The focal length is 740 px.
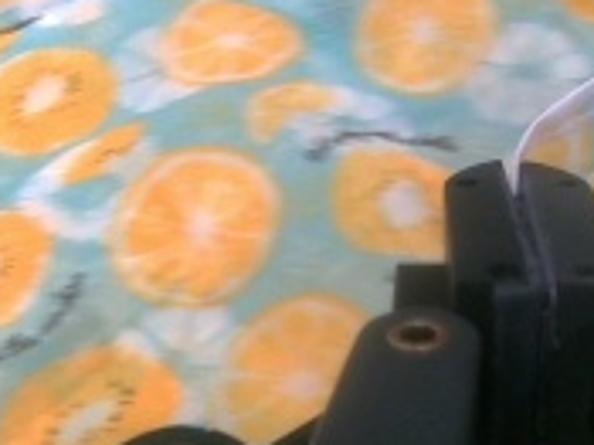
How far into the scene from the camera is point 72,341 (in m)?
0.21

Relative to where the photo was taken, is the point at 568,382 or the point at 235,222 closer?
the point at 568,382

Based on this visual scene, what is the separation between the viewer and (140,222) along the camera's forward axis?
0.23 m

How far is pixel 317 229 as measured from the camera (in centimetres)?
20.5

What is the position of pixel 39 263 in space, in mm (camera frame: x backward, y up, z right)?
(-224, -12, -70)

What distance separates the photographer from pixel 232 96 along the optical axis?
247 millimetres

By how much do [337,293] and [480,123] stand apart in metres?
0.07

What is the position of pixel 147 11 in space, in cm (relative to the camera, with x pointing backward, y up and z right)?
(-28.1, 7.3, -5.0)

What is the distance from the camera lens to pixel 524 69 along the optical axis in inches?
9.02

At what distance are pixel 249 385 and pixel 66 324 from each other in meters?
0.05

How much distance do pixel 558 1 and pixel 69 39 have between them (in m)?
0.17

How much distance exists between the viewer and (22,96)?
0.27m

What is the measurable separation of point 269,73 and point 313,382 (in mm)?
112

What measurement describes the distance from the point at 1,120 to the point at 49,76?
0.070 ft

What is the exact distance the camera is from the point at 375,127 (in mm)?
234

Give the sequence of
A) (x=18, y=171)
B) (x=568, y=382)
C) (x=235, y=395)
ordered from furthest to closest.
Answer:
(x=18, y=171) → (x=235, y=395) → (x=568, y=382)

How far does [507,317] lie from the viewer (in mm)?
86

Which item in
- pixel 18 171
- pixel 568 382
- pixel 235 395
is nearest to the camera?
pixel 568 382

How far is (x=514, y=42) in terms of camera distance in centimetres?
23.5

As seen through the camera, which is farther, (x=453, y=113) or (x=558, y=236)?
(x=453, y=113)

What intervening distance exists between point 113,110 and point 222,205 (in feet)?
0.19

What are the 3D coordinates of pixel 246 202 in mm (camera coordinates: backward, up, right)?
(-220, 5, -13)
